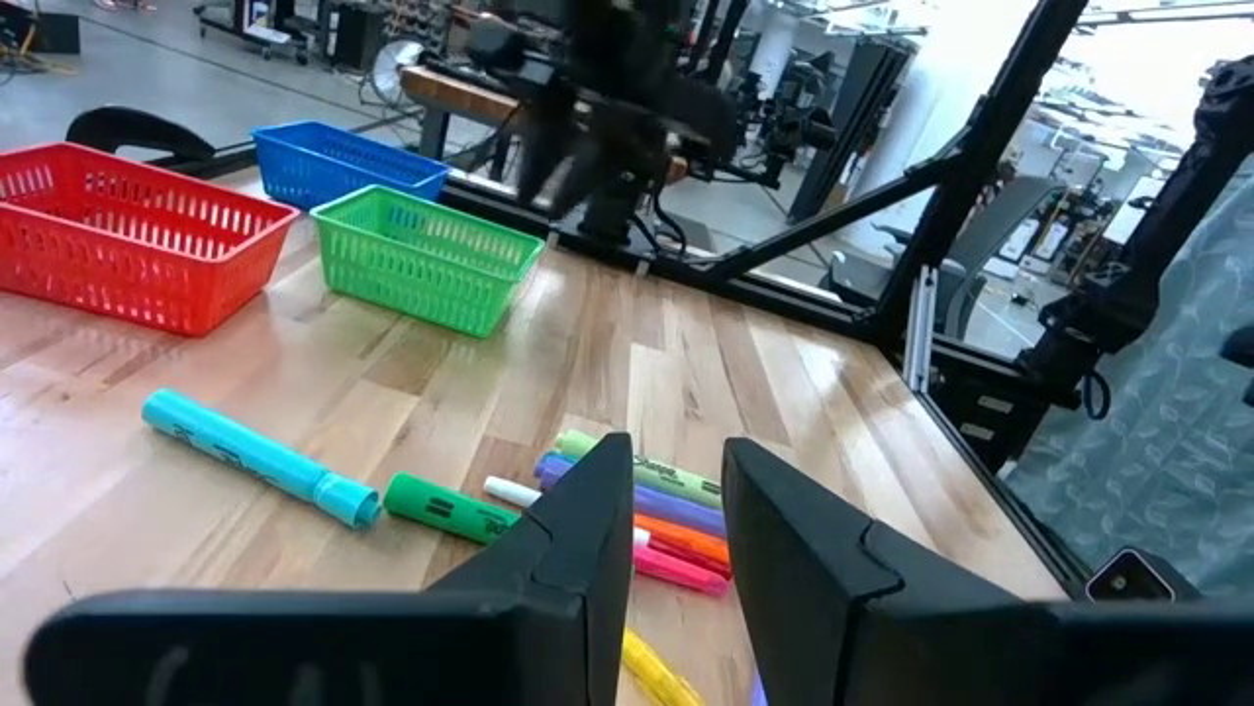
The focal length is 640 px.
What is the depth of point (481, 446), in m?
0.378
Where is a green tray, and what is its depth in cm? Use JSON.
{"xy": [420, 257], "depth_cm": 45.2}
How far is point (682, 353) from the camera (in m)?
0.588
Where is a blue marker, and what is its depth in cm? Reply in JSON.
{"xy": [177, 414], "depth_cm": 29.9}
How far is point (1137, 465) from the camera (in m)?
2.196
